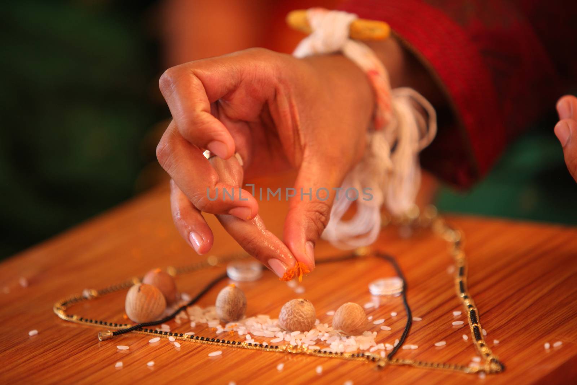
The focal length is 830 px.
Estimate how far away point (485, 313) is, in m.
0.455
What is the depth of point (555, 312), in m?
0.449
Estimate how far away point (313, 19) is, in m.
0.551
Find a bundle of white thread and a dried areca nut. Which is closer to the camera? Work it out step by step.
Bundle of white thread: at (381, 139), depth ≈ 55.1 cm
Dried areca nut: at (144, 303), depth ≈ 46.4 cm
Compare the depths: 46.4 < 55.1
Closer: dried areca nut
